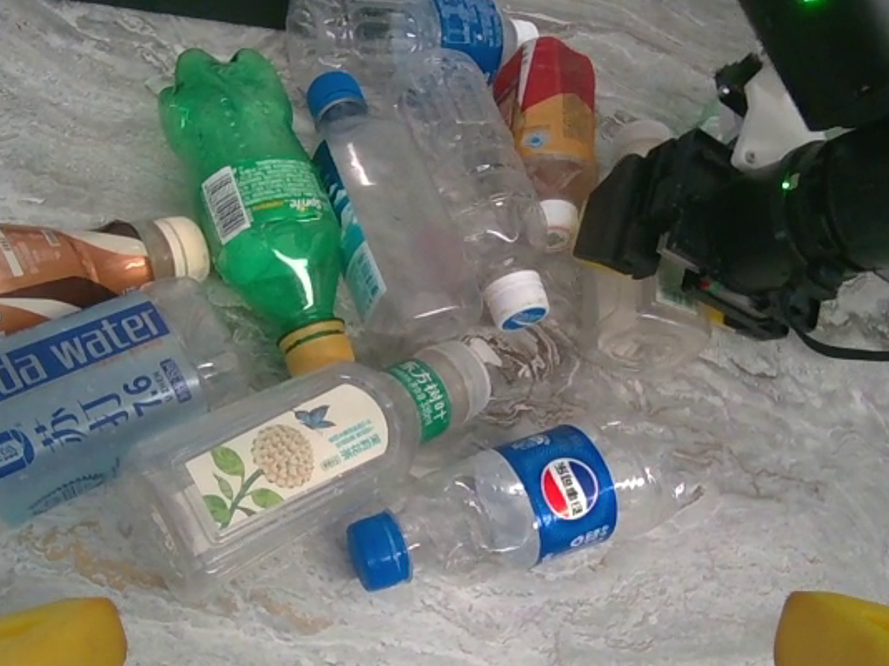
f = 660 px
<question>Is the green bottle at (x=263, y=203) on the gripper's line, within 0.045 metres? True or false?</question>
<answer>false</answer>
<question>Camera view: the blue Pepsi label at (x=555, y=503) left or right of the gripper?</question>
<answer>right</answer>
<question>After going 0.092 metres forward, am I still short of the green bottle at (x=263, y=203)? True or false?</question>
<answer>true</answer>
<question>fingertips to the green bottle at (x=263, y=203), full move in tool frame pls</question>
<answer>0.079 metres left, 0.022 metres up, 0.217 metres forward</answer>
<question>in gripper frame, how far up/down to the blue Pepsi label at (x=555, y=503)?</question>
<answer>0.090 metres down</answer>
